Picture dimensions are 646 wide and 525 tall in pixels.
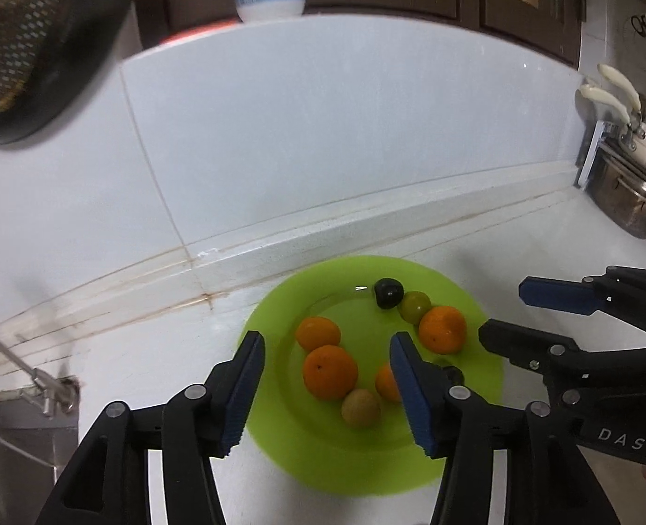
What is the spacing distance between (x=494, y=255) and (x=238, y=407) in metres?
0.334

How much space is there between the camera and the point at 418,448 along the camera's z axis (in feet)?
0.542

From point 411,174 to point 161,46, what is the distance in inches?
10.98

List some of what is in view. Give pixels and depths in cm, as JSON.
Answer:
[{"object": "green fruit", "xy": [415, 305], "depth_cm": 23.7}, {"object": "dark round fruit", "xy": [388, 292], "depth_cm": 25.0}, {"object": "larger orange", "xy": [443, 328], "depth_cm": 20.5}, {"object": "lime-green plate", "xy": [363, 466], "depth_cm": 15.9}, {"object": "small yellow-brown fruit", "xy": [360, 406], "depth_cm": 17.8}]

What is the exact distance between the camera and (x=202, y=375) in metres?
0.230

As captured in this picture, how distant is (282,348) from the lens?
235 millimetres

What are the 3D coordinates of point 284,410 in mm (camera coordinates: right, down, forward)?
(-29, 111, 195)

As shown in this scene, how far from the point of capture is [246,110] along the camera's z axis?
20.2 cm

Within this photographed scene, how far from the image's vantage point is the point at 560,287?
0.408 ft

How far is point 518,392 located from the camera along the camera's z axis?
189 millimetres

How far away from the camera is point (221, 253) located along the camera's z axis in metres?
0.277

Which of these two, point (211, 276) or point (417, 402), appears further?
point (211, 276)

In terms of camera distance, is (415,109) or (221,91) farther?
(415,109)

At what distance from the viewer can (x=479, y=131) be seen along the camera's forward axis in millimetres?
289

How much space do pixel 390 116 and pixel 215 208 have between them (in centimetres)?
18.8

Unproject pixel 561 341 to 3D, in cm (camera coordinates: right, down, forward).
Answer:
(10.3, 3.4, 8.9)

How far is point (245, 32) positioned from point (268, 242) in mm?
198
